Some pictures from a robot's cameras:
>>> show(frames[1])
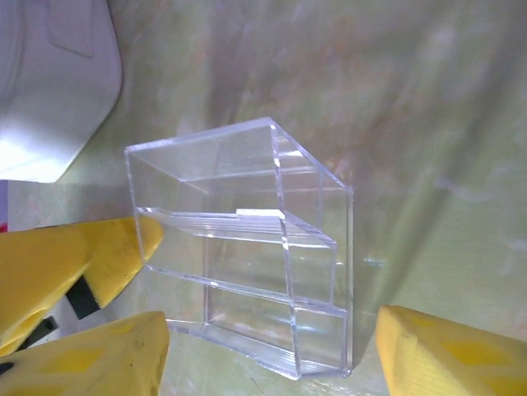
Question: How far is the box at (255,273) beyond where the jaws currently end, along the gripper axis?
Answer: Roughly 3.6 inches.

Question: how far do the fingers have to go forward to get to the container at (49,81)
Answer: Roughly 8.3 inches.

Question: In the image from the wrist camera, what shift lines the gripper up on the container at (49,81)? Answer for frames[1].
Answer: 7.2 inches to the left; 1.9 inches up.

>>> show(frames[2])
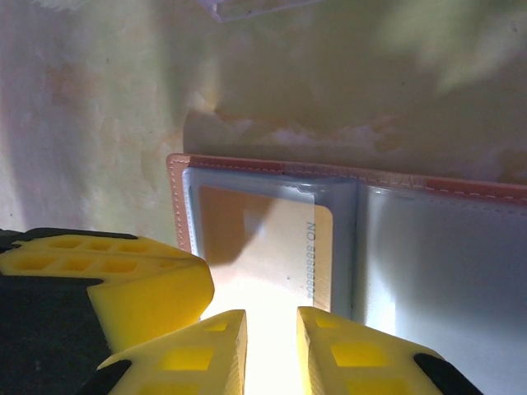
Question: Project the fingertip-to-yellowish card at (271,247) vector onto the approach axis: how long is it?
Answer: Roughly 0.8 inches.

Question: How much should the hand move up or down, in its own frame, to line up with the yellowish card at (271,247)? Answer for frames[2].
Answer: 0.5 inches up.

